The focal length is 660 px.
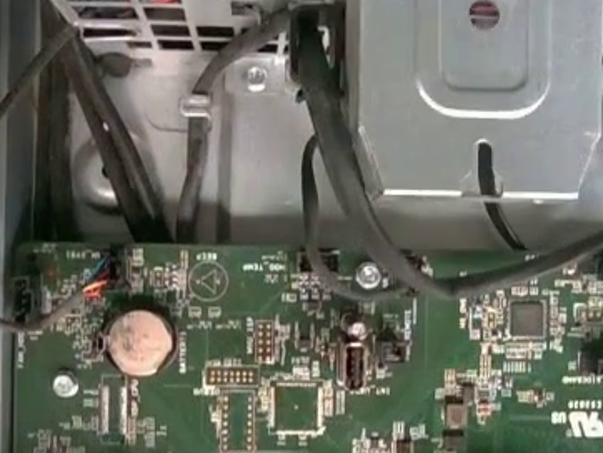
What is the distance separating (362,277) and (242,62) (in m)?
0.083

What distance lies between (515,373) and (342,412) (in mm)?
59

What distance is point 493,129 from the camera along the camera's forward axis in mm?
132

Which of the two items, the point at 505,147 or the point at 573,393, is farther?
the point at 573,393

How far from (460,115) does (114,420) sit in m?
0.145

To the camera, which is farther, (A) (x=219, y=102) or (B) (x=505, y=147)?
(A) (x=219, y=102)

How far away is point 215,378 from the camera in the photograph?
209mm

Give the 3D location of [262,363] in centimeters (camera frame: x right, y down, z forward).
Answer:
(-1.3, 4.4, 21.1)

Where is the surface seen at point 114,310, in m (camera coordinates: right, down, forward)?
(-0.060, 0.027, 0.208)

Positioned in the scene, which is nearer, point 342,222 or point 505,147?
point 505,147

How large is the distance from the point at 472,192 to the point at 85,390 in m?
0.140

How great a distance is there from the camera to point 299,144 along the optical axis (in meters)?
0.229

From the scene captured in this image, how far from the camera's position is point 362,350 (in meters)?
0.200

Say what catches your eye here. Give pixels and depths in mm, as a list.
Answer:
- green board (418, 398): 213 mm

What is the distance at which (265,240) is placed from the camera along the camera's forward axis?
22.6cm

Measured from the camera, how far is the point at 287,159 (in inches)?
9.00

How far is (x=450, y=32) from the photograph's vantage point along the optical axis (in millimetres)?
133

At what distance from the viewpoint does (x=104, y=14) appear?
7.29 inches
